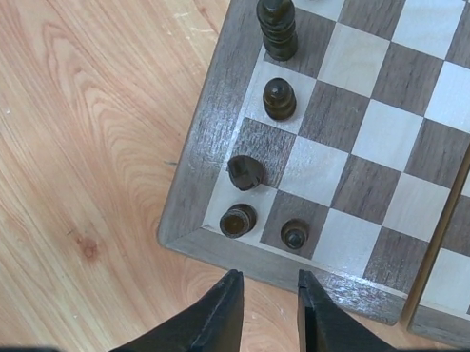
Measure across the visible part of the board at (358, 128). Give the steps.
Physical size ≈ 14.2 cm
Edge pixels: (208, 77), (459, 163)
Apparent size = sqrt((459 - 208)^2 + (163 - 77)^2) = 265 px
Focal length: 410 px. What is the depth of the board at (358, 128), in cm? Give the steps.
Depth = focal length * physical size / apparent size = 410 * 14.2 / 265 = 22.0 cm
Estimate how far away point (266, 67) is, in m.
0.215
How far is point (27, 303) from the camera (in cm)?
25.8
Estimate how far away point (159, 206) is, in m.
0.250
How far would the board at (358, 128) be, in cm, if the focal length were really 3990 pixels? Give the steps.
Depth = focal length * physical size / apparent size = 3990 * 14.2 / 265 = 213.8 cm
